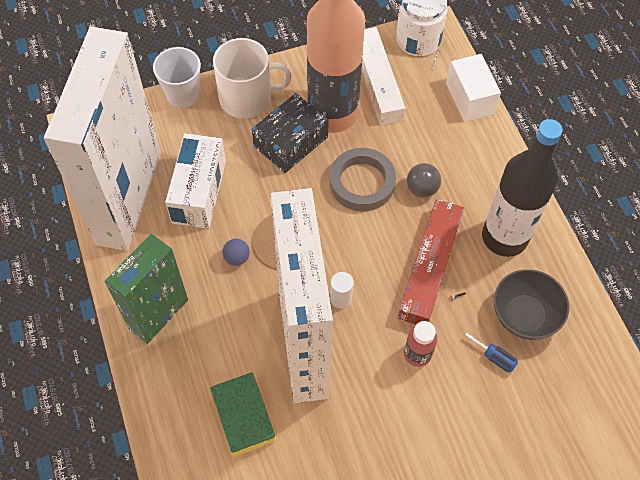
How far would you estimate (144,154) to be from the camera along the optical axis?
1378 mm

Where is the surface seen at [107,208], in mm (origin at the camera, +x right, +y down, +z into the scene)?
(-309, -46, 1264)

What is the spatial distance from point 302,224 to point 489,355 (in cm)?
40.3

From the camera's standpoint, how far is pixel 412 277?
1.33 m

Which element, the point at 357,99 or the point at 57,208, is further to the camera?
the point at 57,208

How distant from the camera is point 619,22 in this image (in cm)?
281.4

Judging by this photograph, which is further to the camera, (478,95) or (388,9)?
(388,9)

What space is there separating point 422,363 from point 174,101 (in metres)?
0.62

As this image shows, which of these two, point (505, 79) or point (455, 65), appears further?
point (505, 79)

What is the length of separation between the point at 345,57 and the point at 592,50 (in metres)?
1.69

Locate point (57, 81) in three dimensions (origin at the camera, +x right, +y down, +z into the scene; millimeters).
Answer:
(-811, -490, 2689)

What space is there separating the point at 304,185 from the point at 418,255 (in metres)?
0.23

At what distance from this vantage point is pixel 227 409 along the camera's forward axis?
123.8 centimetres

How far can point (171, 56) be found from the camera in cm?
148.2

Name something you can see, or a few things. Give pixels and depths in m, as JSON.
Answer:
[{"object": "bowl", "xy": [531, 304], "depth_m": 1.344}, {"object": "box", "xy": [196, 181], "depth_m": 1.365}]

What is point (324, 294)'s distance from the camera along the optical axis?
1.02 metres

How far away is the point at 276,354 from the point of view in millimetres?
1308

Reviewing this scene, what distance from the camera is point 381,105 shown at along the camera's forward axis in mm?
1475
